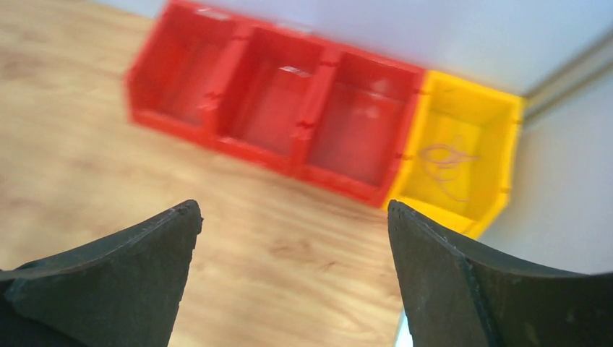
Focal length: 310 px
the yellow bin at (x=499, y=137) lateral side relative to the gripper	right
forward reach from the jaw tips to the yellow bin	7.9 in
